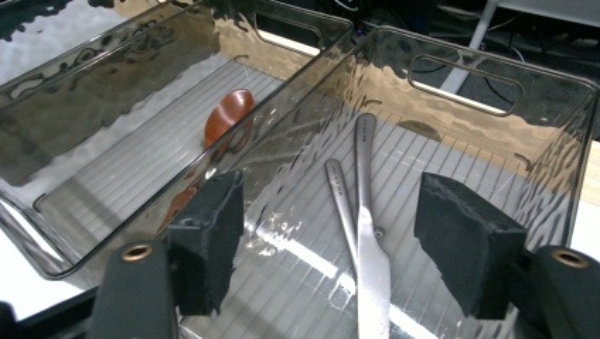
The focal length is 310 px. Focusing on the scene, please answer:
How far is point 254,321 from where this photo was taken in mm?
188

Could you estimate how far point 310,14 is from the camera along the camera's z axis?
0.27 m

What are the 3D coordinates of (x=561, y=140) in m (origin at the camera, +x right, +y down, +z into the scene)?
(0.177, -0.020, 0.207)

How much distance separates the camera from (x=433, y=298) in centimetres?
18.9

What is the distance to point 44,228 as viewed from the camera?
0.767ft

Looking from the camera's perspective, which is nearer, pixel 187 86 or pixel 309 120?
pixel 309 120

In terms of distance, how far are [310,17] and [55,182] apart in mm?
267

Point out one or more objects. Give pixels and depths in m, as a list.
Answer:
- reddish-brown spoon (228,112): 0.276 m

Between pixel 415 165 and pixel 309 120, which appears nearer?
pixel 309 120

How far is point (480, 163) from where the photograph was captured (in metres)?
0.25

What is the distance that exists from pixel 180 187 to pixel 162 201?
0.01m

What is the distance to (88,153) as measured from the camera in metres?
0.28

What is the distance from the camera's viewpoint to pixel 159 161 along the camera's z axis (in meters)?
0.27

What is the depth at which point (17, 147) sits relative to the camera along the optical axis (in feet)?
0.81

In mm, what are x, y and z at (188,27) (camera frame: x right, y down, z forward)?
(-115, -148, 319)

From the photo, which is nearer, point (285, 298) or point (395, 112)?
point (285, 298)

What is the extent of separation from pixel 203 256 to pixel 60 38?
43.8 centimetres

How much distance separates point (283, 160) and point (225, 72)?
17.3 centimetres
